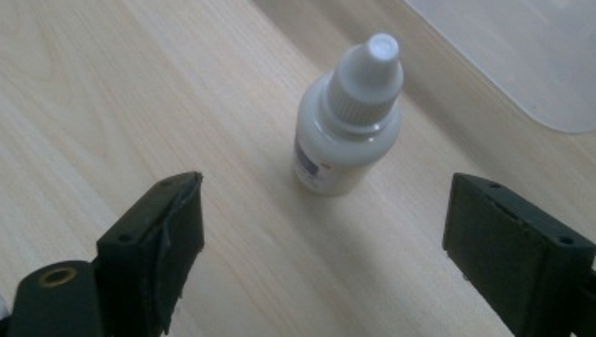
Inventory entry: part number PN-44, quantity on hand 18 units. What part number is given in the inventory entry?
PN-44
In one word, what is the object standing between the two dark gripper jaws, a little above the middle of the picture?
Bottle
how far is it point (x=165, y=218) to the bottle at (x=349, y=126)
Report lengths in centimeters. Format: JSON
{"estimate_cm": 5.0}
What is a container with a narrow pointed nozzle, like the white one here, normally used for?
It is normally used to hold a liquid and dispense it in small amounts.
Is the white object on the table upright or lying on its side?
Standing upright
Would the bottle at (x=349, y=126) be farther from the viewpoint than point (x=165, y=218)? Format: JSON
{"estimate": true}
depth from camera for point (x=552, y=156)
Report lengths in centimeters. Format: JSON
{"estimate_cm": 16.2}
